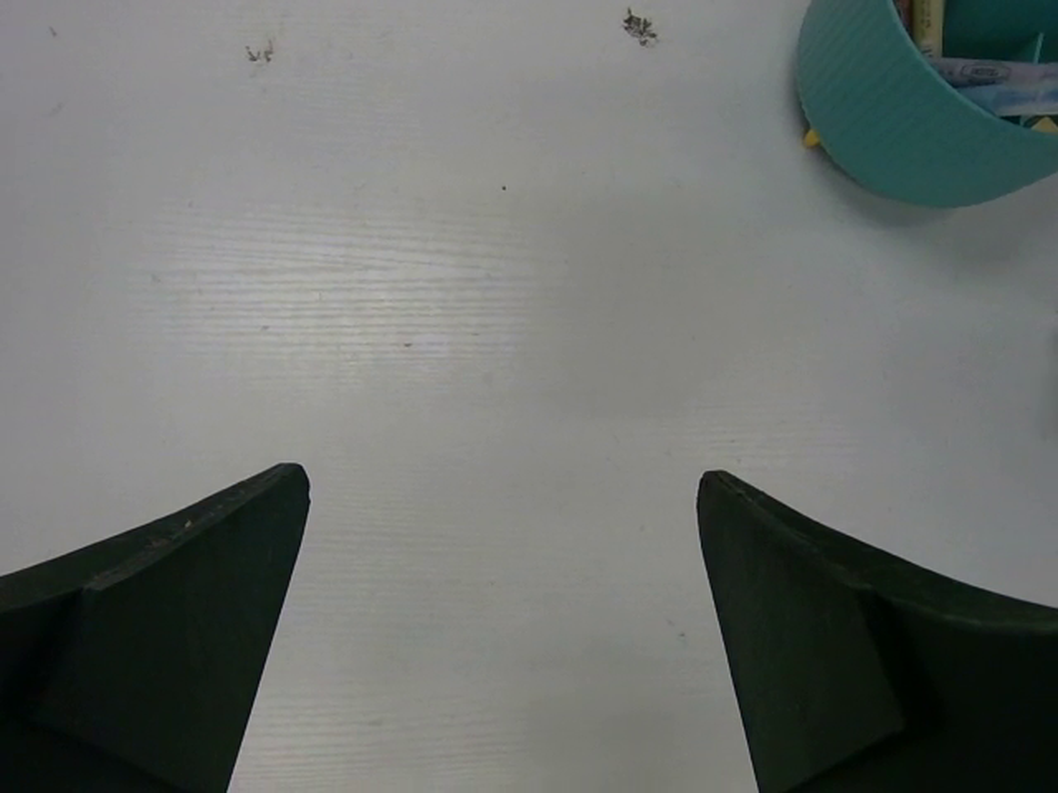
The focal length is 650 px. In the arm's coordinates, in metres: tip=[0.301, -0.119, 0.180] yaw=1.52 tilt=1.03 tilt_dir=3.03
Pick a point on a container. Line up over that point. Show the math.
Container: at (908, 134)
Where the gripper would land: (477, 491)
Gap right in the image ≈ 0.180 m
Gap up in the image ≈ 0.151 m
Image right, in the arm's axes = (cos(yaw), sin(yaw)) = (cos(1.52), sin(1.52)) = (0.051, 0.999)
Image up, in the arm's axes = (-sin(yaw), cos(yaw)) = (-0.999, 0.051)
Move = gap right × image right + gap up × image up = 0.180 × (0.051, 0.999) + 0.151 × (-0.999, 0.051) = (-0.142, 0.188) m
Goal = tip + move = (0.301, -0.119) + (-0.142, 0.188) = (0.159, 0.069) m
Length of the move = √((-0.142)² + 0.188²) = 0.236 m
Already lined up (within 0.02 m)? 0.236 ≥ 0.02, so no
